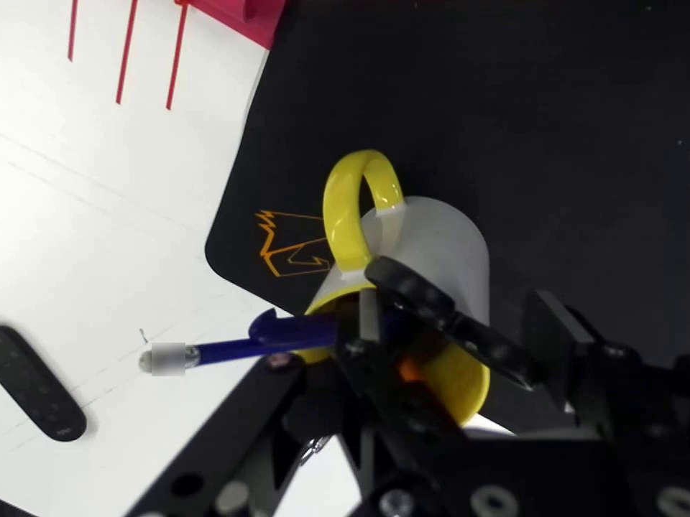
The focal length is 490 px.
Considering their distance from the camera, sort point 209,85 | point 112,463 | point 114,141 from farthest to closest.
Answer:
point 112,463
point 114,141
point 209,85

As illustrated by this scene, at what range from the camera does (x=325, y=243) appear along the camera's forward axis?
29.4cm

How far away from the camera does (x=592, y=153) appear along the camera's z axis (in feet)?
0.777

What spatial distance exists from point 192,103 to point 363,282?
0.528 feet

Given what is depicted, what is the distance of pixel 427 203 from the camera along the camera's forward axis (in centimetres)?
25.6

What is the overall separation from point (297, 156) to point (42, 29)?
0.160 m

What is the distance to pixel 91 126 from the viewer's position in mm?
299

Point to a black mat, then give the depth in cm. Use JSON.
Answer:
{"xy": [550, 143], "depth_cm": 23.9}

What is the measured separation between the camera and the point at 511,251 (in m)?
0.268

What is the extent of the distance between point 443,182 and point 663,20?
0.117 m

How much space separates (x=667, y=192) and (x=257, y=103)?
0.697 feet

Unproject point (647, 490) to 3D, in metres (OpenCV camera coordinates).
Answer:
(0.044, 0.034, 0.070)

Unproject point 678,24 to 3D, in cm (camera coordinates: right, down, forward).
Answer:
(14.3, -10.0, 20.7)

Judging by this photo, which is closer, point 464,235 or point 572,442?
point 572,442

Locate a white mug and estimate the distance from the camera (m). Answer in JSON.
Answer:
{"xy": [444, 243], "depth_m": 0.222}

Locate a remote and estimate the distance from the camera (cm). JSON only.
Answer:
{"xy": [28, 383], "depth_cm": 40.6}

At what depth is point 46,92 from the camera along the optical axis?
0.971 feet

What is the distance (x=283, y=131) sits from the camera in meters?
0.268

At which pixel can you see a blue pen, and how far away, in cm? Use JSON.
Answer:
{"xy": [296, 329], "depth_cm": 18.3}

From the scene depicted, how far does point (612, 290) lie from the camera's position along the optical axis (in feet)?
0.869

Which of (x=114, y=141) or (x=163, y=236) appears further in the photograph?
(x=163, y=236)
